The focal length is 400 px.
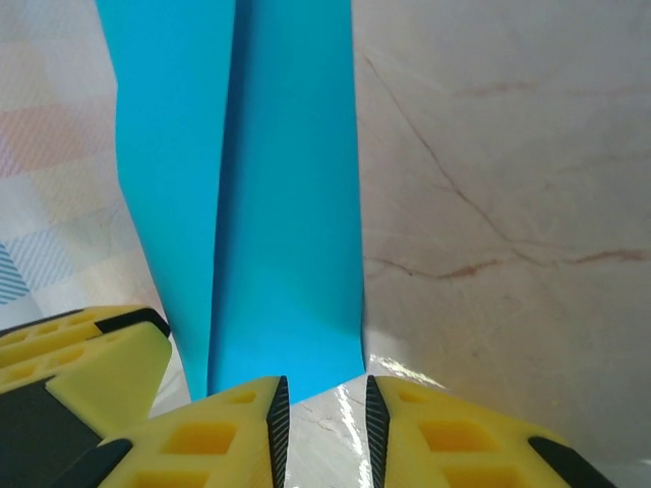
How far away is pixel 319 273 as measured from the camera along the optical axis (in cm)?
10.1

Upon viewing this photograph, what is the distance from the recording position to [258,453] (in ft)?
0.202

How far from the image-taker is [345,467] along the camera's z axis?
0.139 m

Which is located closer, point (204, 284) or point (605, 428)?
point (605, 428)

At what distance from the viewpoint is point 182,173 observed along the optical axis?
0.121 metres

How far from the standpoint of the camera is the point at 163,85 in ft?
0.359

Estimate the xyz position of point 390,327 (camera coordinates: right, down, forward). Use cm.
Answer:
(1.6, 1.9, 9.4)

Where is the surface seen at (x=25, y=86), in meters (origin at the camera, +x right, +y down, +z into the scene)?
(-0.148, -0.080, 0.199)

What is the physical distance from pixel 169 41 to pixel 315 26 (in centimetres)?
4.8

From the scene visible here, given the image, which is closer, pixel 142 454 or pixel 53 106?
pixel 142 454

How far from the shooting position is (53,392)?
0.112 m

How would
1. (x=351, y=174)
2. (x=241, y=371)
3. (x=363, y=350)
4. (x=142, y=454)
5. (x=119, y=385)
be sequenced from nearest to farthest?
(x=142, y=454) < (x=351, y=174) < (x=363, y=350) < (x=119, y=385) < (x=241, y=371)

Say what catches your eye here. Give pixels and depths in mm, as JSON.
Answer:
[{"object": "paper", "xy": [285, 203], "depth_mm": 98}]

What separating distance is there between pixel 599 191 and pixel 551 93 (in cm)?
1.5

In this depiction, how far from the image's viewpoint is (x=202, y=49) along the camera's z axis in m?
0.092

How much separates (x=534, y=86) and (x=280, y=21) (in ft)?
0.158

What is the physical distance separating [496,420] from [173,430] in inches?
2.16

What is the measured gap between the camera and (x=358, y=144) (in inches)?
3.06
